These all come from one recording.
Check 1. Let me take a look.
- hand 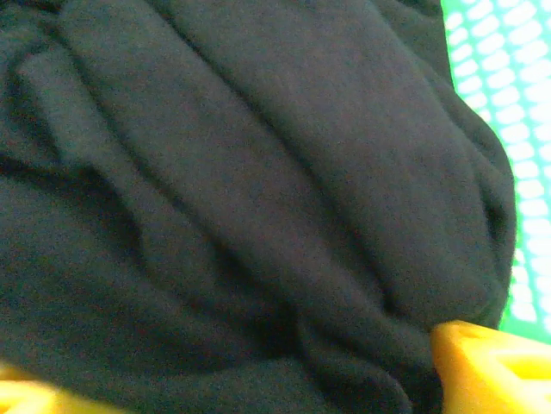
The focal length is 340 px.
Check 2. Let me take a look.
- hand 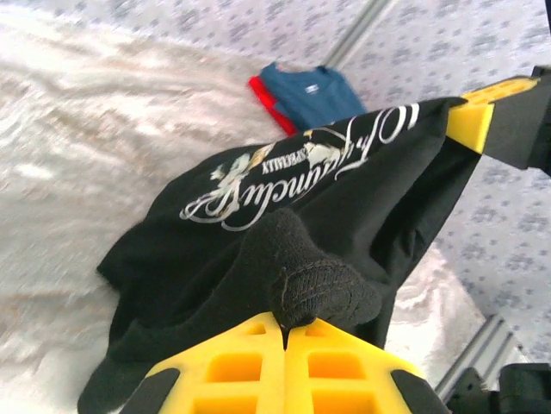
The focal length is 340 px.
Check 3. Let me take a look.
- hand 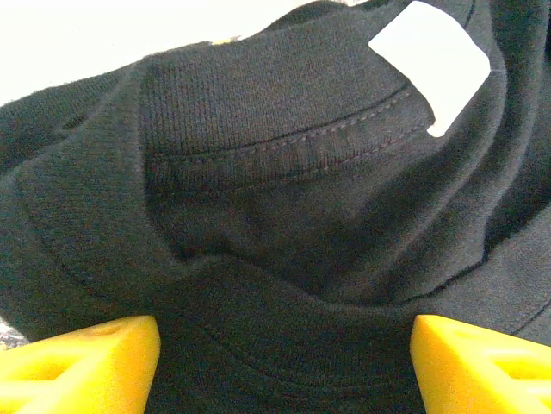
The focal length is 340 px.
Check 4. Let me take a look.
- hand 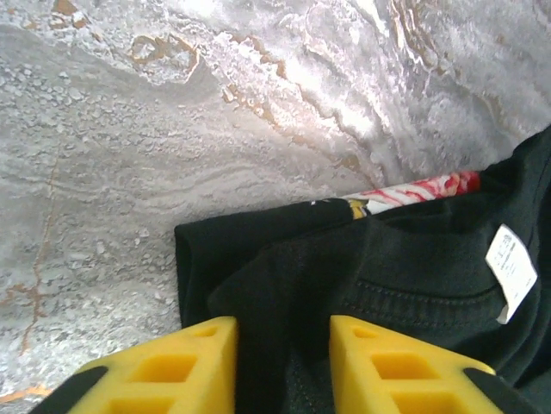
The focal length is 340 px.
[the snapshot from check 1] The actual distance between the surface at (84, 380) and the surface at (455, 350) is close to 0.073 m.
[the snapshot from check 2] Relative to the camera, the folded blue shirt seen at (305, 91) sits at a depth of 0.674 m.
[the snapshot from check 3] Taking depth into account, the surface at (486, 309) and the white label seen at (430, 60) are 0.074 m apart.
